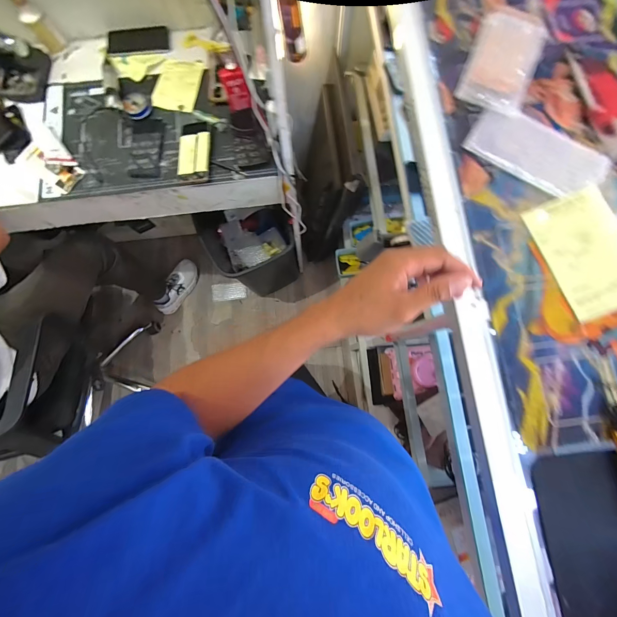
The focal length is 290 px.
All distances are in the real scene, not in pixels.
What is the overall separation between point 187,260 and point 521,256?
137.6 centimetres

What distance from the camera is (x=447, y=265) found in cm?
27.1

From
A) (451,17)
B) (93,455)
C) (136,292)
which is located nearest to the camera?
(93,455)

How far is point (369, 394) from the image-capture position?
107.0 centimetres

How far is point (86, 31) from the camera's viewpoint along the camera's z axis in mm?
758

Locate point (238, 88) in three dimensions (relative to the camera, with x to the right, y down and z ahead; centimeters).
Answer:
(-16.2, -51.1, 67.1)

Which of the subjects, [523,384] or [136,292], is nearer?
[523,384]

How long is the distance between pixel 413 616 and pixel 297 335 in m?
0.212

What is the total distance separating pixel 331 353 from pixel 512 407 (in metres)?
1.080

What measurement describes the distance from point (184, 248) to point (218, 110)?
82.9cm

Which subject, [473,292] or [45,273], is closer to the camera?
[473,292]

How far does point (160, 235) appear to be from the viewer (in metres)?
1.469

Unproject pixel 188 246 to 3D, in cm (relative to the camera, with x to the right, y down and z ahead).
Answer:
(-58.3, -30.6, 142.1)

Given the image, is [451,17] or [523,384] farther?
[451,17]

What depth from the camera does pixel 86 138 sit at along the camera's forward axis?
2.371 ft

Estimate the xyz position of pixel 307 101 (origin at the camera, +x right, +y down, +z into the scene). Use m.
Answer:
(-0.002, -0.737, 1.021)

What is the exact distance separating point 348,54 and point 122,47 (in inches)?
24.54

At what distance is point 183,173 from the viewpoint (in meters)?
0.696

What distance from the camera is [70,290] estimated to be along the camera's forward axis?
0.892 m

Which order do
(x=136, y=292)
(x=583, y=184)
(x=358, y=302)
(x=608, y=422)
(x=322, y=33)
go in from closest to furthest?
(x=358, y=302) → (x=608, y=422) → (x=583, y=184) → (x=322, y=33) → (x=136, y=292)

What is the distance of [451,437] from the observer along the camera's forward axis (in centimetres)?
52.0

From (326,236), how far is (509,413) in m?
0.917

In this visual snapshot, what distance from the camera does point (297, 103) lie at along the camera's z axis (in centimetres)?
103.5
